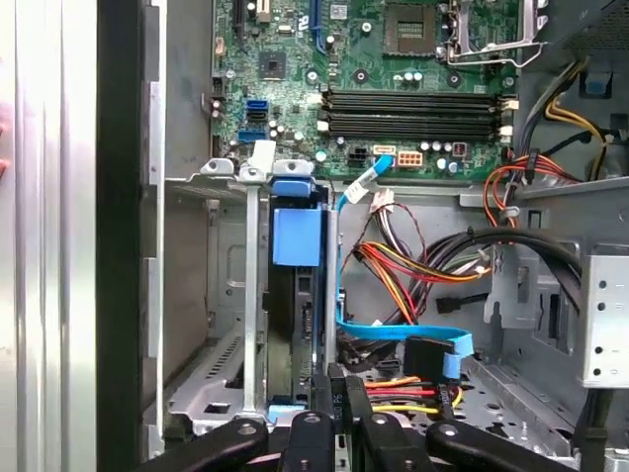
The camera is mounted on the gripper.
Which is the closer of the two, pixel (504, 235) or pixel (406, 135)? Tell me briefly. I'd say pixel (504, 235).
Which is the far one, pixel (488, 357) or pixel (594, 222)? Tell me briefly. Pixel (488, 357) sits farther back.
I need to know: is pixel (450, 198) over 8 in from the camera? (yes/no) yes
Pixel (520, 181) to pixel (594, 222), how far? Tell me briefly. They're about 3.5 in apart.
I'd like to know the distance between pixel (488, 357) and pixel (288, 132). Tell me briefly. They're about 10.0 in apart.
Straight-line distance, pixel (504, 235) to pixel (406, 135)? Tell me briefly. I'd say 4.2 in.
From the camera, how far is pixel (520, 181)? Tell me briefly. Around 11.9 in.
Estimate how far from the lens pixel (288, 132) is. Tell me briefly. 12.4 in, roughly.
